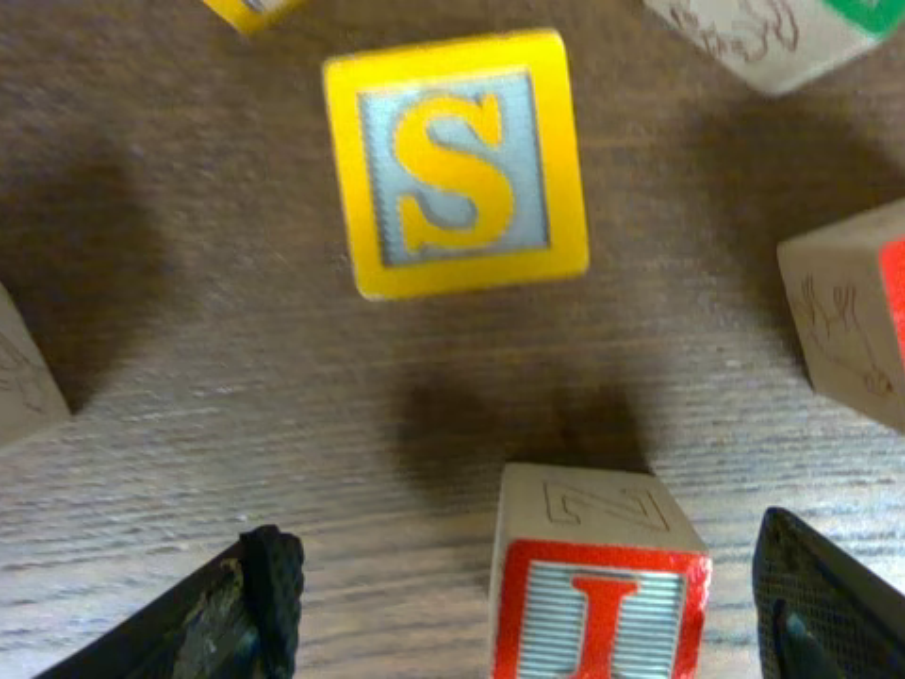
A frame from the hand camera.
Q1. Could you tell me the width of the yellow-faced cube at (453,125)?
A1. around 3.1 centimeters

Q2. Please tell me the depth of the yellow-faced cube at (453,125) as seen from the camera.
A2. around 7.8 centimeters

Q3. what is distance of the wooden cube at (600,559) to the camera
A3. around 8.7 centimeters

